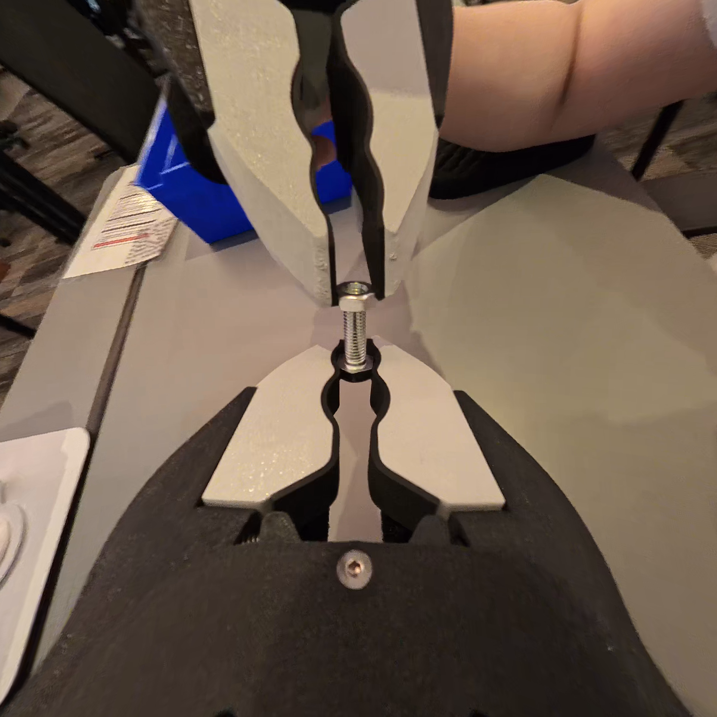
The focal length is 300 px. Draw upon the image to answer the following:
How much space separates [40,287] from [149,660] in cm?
284.5

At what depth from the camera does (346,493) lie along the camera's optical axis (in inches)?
9.12

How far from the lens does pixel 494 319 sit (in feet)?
0.86

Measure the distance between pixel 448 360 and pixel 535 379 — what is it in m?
0.07

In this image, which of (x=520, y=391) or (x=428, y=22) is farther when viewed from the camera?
(x=520, y=391)

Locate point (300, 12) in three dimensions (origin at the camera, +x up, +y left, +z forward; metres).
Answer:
(0.113, 0.019, 0.098)

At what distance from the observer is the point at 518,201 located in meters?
0.31

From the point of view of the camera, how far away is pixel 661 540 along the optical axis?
17.6cm

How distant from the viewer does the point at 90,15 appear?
119.98 inches

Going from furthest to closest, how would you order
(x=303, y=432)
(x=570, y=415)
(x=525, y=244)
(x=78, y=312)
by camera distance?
(x=78, y=312) → (x=525, y=244) → (x=570, y=415) → (x=303, y=432)

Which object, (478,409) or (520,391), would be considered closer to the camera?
(478,409)

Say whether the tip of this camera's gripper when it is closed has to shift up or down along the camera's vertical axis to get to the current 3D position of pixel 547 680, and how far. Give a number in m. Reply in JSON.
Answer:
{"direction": "down", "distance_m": 0.050}

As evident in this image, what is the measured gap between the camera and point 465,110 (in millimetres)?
239

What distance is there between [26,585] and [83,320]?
0.31 meters

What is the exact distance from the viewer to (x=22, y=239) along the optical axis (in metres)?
2.36

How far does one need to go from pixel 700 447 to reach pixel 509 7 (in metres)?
0.32

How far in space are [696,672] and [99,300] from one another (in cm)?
65.9

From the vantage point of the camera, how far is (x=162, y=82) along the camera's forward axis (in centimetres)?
293.9

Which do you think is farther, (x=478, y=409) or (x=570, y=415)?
(x=570, y=415)

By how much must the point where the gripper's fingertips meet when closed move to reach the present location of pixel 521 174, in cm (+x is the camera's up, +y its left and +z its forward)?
(18.5, -17.3, 17.2)

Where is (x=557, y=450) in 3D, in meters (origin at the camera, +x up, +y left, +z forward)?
(-0.064, -0.138, 0.208)

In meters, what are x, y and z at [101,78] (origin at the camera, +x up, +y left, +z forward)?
(0.820, 0.753, 0.881)

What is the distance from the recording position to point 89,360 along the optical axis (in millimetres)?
381

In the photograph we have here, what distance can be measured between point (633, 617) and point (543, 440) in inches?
3.90

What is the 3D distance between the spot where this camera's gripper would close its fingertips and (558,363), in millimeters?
179

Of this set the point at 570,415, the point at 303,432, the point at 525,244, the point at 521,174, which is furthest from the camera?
the point at 521,174

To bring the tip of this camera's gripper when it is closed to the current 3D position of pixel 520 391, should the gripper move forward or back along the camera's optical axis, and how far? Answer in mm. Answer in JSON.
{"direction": "forward", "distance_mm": 87}
